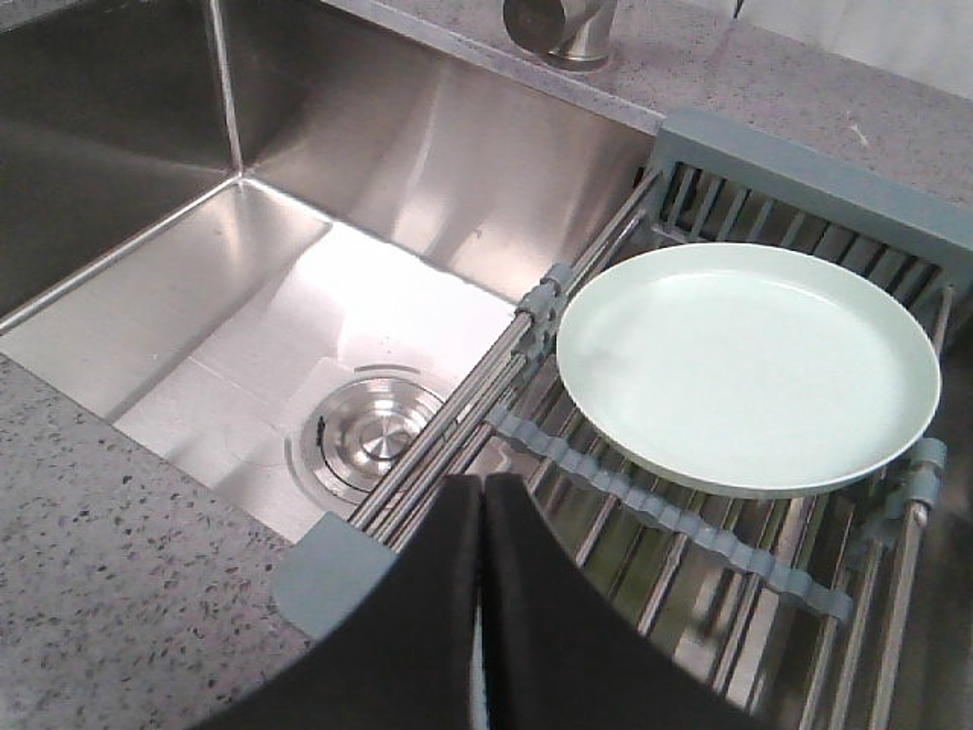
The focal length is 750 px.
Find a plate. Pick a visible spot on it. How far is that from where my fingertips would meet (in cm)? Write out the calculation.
Where the fingertips would meet: pixel (486, 529), depth ≈ 12.0 cm
Plate: pixel (748, 371), depth ≈ 37.1 cm
Ahead = object depth − fingertip depth = 37.1 − 12.0 = 25.1 cm
Right of the fingertips ≈ 12.9 cm
Down from the fingertips ≈ -1.5 cm
Total distance = √(ahead² + right² + down²) = √(25.1² + 12.9² + (-1.5)²) = 28.3 cm
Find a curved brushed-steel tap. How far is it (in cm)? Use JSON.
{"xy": [566, 31], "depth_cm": 45.1}
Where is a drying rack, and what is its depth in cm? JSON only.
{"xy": [721, 181], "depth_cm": 45.0}
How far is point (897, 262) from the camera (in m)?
0.420
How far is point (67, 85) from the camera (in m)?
0.511
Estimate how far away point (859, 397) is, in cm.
34.9
